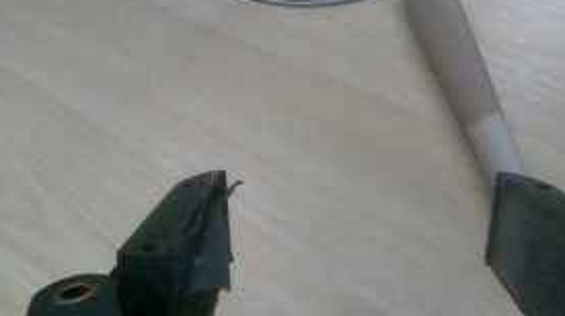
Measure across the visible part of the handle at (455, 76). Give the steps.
Actual span ≈ 2.2 cm
Edges: (440, 84), (483, 63)
Apparent span = √((483 − 440)² + (84 − 63)²) = 48 px
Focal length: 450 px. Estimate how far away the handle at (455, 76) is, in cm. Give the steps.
Distance = focal length × actual span ÷ apparent span = 450 × 2.2 ÷ 48 = 20.6 cm
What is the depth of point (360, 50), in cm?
22.5
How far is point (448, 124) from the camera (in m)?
0.19
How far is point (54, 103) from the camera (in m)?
0.22
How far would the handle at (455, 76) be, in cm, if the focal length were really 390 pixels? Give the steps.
Distance = focal length × actual span ÷ apparent span = 390 × 2.2 ÷ 48 = 17.9 cm
